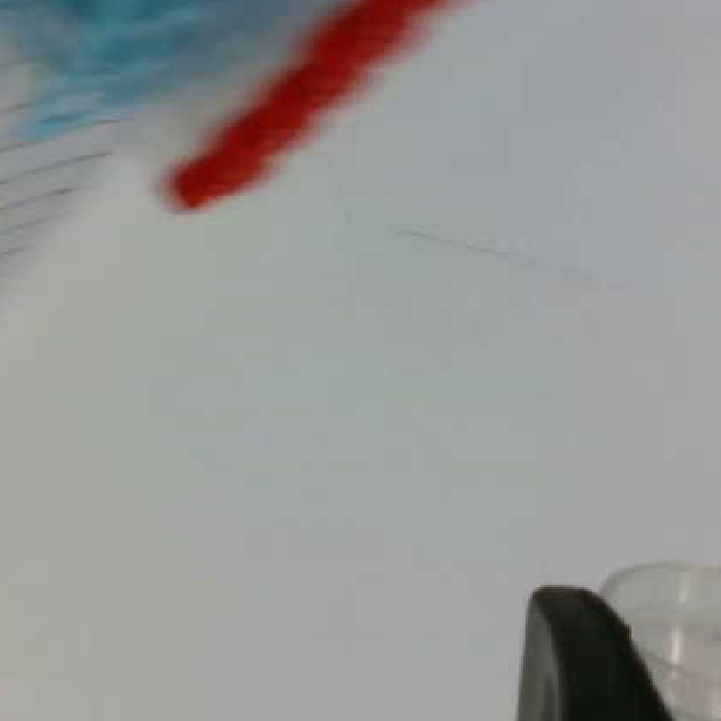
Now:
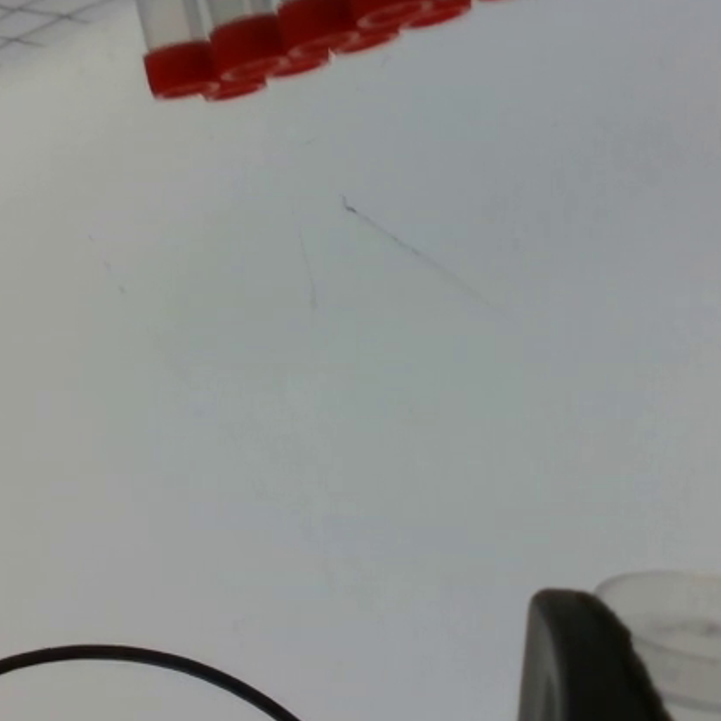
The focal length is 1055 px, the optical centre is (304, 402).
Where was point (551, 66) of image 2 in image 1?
[539, 37]
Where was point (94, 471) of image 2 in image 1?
[255, 556]
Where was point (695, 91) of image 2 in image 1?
[687, 8]
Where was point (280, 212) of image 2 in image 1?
[337, 262]
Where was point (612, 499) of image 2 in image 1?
out of view
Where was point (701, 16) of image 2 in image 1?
out of view
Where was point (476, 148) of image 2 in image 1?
[496, 138]
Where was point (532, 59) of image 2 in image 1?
[518, 37]
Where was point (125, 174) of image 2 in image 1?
[189, 277]
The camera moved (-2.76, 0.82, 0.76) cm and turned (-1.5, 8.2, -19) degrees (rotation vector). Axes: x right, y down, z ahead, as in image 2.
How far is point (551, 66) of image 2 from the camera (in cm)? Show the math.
Same point in image 1: (539, 37)
Lens distortion: small
Corrected for the turn = (539, 37) rotated by (1.5, -8.2, 19) degrees = (496, 88)
Shift in x = 496 - 551 = -55 px
Pixels from centre = 496 - 304 = 192 px
Depth = (focal length · move right - pixels from centre · move ahead) / shift = (1055 · (-2.76) - 192 · 0.76) / (-55) = (-2911.8 - 145.92) / (-55) = -3057.72 / (-55) = 55.6 cm
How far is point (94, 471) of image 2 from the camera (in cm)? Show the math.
Same point in image 1: (255, 556)
Lens distortion: small
Corrected for the turn = (255, 556) rotated by (1.5, -8.2, 19) degrees = (61, 481)
Shift in x = 61 - 94 = -33 px
Pixels from centre = 61 - 304 = -243 px
Depth = (focal length · move right - pixels from centre · move ahead) / shift = (1055 · (-2.76) - (-243) · 0.76) / (-33) = (-2911.8 - (-184.68)) / (-33) = -2727.12 / (-33) = 82.6 cm
